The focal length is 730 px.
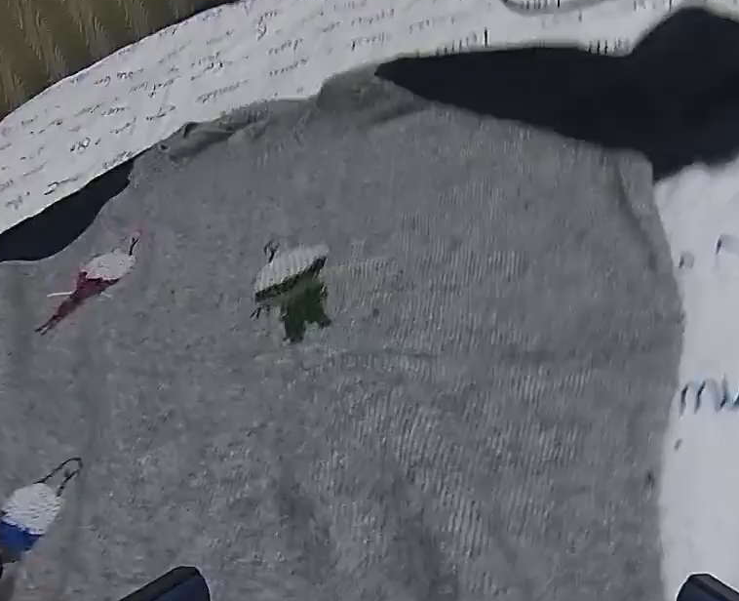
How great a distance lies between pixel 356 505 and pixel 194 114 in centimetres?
44.7

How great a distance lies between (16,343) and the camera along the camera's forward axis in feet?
1.140

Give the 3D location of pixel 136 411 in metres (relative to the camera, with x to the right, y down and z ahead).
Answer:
(-0.090, 0.040, 0.269)

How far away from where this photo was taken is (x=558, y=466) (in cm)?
17.9

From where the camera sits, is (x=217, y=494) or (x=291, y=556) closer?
(x=291, y=556)

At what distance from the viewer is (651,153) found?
10.86 inches

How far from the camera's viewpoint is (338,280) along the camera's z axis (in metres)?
0.289

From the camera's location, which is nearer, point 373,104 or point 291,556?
point 291,556

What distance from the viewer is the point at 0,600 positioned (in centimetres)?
21.7

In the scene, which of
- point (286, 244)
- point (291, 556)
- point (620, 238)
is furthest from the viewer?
point (286, 244)

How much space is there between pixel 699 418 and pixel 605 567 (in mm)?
53

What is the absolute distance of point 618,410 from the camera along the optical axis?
0.607 ft

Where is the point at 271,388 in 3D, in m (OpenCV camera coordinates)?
(-0.034, 0.030, 0.249)

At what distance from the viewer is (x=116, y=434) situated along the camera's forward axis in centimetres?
26.1

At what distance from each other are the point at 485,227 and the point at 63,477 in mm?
189

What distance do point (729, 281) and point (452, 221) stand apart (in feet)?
0.379

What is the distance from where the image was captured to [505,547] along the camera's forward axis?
164 millimetres

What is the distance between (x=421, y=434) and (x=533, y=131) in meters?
0.177

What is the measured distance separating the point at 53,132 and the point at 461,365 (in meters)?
0.684

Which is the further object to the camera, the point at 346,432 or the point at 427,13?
the point at 427,13

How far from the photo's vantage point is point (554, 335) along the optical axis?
0.219m

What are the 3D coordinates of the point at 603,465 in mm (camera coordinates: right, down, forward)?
(59, 41, 173)

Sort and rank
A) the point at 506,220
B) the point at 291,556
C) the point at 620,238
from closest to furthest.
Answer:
the point at 291,556 → the point at 620,238 → the point at 506,220
